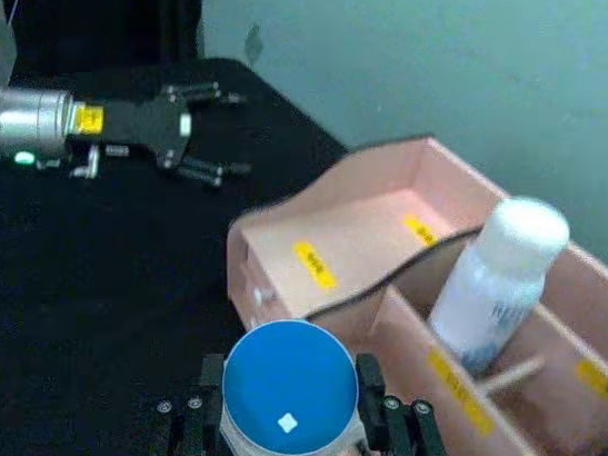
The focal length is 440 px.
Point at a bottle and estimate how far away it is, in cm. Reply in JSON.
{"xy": [492, 287], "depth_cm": 22.0}
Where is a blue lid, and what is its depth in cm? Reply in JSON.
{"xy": [290, 387], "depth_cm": 15.3}
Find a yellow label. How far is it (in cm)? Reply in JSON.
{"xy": [322, 276], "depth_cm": 32.1}
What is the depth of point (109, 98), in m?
0.679
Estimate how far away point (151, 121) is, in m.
0.365
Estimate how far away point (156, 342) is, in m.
0.359
